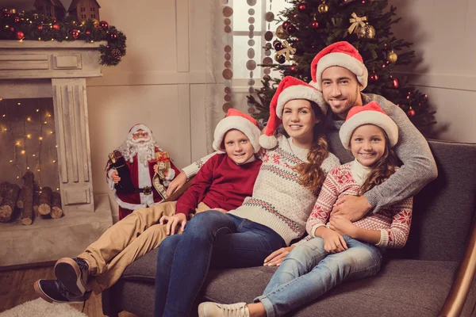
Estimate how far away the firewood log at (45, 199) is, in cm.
327.1
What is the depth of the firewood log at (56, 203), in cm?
324.2
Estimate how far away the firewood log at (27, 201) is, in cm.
328.4
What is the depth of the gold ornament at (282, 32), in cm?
310.7
